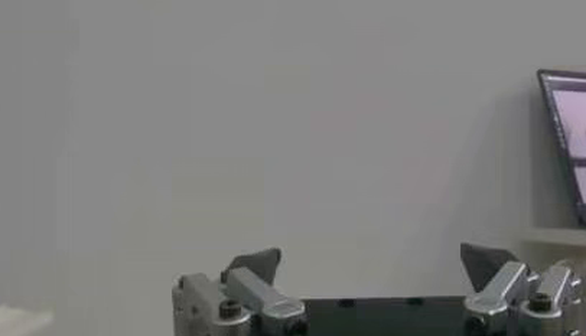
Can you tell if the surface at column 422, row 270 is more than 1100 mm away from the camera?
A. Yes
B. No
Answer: B
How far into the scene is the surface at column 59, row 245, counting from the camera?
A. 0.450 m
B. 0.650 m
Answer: B
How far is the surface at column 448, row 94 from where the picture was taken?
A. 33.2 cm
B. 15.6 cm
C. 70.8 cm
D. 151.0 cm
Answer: C
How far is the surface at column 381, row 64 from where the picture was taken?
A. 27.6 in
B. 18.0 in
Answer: A
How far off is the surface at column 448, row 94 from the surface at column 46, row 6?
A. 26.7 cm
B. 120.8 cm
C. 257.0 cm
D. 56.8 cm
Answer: D
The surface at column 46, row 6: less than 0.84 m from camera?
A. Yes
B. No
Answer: A
